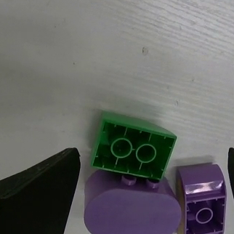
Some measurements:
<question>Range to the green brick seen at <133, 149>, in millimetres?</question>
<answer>181 mm</answer>
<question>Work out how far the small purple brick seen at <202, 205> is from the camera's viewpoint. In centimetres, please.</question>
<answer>19.5 cm</answer>
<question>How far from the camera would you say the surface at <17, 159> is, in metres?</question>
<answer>0.195 m</answer>
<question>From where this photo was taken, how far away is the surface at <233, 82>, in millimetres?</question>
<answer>192 mm</answer>
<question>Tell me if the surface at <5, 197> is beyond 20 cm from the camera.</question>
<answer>nope</answer>
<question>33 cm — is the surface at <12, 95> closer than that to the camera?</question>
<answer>yep</answer>
